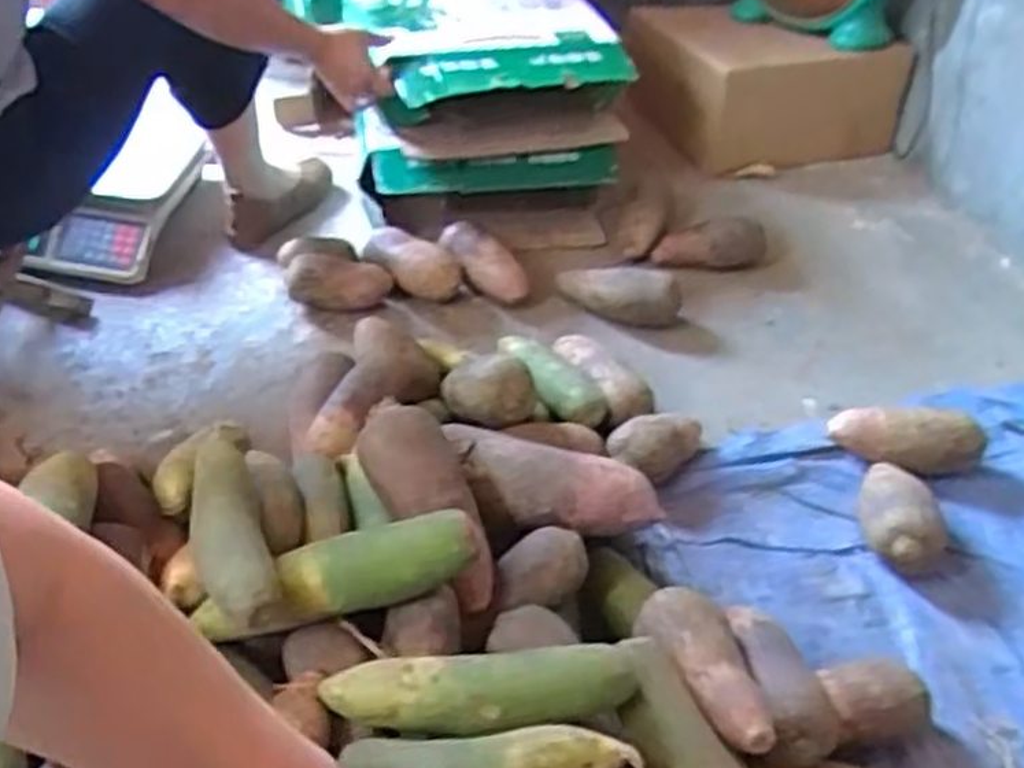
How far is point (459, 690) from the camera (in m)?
0.702
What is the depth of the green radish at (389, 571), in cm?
78.3
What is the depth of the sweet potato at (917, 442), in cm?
109.7
